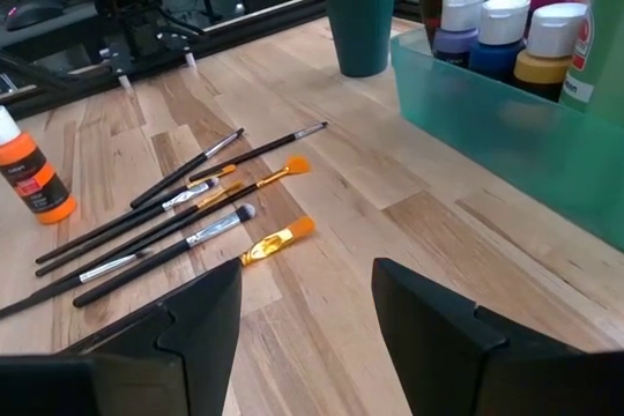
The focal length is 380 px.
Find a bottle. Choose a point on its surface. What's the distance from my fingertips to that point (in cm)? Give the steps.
Where the fingertips would meet: at (314, 272), depth ≈ 10.9 cm
Bottle: at (14, 155), depth ≈ 28.6 cm
Forward = object depth - fingertip depth = 28.6 - 10.9 = 17.7 cm
Right of the fingertips ≈ -21.4 cm
Down from the fingertips ≈ -5.9 cm
Distance = √(forward² + right² + down²) = √(17.7² + (-21.4)² + (-5.9)²) = 28.4 cm
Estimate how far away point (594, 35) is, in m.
0.17
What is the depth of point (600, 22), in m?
0.17
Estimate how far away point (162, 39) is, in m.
0.59
